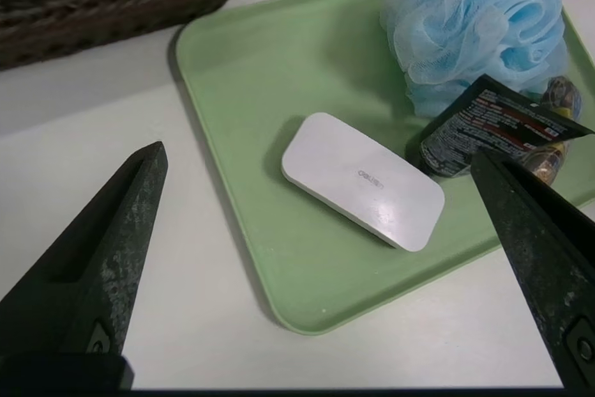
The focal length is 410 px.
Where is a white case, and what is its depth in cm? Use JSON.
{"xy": [363, 179], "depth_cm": 31.2}
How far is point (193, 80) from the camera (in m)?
0.339
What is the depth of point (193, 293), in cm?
30.5
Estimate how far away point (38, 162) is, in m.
0.307
